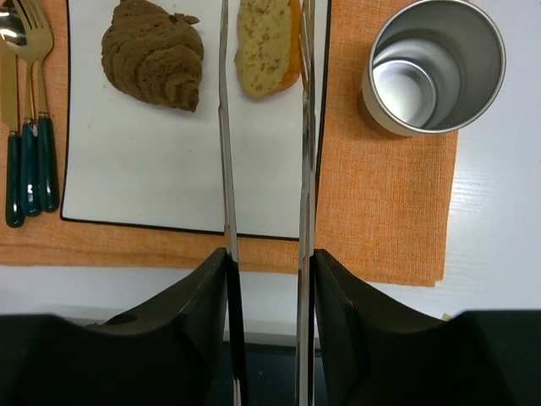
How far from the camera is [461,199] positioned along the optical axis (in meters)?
0.281

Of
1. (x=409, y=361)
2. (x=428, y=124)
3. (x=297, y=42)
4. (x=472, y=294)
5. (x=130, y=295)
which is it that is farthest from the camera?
(x=130, y=295)

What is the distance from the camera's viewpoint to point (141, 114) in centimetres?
27.9

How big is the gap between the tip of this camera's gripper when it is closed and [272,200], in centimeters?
12.3

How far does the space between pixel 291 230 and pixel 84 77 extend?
0.706 ft

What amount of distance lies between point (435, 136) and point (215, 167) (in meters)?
0.181

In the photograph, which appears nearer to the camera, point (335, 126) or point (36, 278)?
point (335, 126)

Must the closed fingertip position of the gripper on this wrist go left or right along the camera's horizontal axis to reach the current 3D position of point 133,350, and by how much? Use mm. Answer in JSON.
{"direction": "left", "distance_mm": 18}

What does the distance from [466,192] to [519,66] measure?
0.110 m

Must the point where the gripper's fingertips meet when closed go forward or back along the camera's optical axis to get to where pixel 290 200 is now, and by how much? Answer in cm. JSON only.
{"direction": "forward", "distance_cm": 11.8}

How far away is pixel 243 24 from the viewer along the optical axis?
0.251m

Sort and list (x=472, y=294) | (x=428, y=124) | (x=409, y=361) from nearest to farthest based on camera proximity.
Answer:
(x=409, y=361) → (x=428, y=124) → (x=472, y=294)

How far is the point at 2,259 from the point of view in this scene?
0.302 metres

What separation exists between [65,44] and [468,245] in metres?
0.387

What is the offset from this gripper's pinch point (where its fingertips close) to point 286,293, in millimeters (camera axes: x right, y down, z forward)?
(11, 56, 150)

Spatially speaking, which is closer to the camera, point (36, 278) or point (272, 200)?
point (272, 200)

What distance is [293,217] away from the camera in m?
0.265

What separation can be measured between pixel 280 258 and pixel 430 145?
153mm

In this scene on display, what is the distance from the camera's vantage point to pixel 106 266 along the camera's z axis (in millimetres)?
303

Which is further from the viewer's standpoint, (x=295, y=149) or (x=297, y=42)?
(x=295, y=149)

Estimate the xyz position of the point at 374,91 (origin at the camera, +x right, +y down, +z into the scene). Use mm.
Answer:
(59, -69, 197)

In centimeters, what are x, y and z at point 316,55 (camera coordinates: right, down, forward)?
(3.1, -11.9, 26.1)

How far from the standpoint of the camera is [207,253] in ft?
0.923

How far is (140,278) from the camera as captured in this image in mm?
308

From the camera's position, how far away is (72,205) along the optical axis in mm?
278

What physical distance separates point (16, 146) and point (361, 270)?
0.319 metres

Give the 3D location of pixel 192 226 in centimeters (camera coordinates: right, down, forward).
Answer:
(-7.0, 1.6, 27.7)
